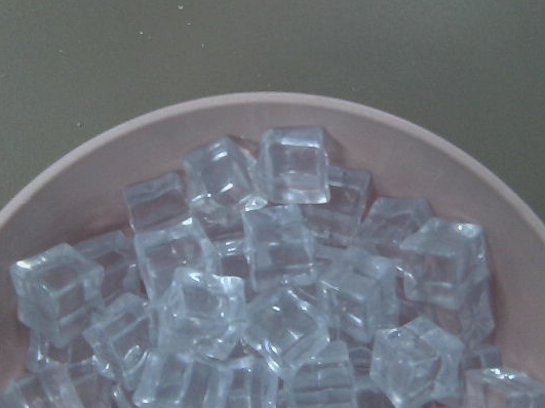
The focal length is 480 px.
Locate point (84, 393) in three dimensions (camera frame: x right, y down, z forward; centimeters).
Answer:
(-6.3, 6.3, 16.2)

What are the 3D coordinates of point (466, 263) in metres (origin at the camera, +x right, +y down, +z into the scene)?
(0.064, 0.020, 0.156)

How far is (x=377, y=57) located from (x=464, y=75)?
0.05 m

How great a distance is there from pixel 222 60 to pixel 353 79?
0.07 metres

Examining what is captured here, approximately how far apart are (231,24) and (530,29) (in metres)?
0.16

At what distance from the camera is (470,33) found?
0.819 ft

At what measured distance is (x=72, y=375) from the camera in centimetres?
16.1

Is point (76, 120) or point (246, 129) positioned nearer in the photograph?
point (246, 129)

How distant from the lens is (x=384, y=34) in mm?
250

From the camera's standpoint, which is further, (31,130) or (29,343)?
(31,130)

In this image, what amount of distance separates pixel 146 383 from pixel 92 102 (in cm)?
15.0

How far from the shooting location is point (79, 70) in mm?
250

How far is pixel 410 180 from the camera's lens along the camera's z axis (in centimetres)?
16.3

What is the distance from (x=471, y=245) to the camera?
0.15 meters

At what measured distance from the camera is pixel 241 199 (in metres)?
0.17

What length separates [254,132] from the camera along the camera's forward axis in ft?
0.52

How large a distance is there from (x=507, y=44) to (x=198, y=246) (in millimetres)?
198

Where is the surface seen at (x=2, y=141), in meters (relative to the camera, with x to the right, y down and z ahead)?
(-0.137, -0.032, 0.245)

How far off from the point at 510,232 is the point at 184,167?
0.11m

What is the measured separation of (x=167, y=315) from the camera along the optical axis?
0.541 ft

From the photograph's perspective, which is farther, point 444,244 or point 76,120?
point 76,120
